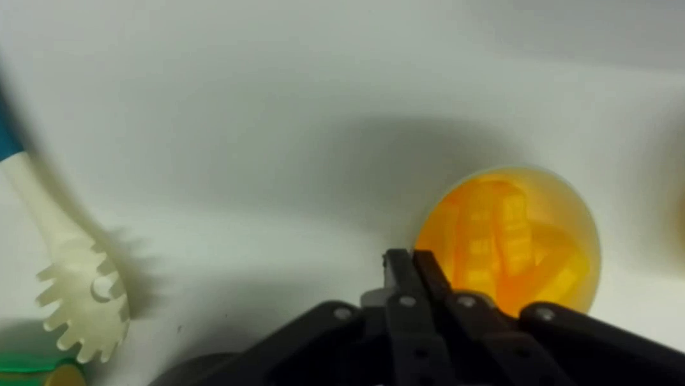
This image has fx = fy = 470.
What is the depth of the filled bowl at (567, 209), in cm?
17.6
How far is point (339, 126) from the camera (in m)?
0.20
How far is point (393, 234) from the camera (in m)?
0.21
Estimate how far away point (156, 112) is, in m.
0.20
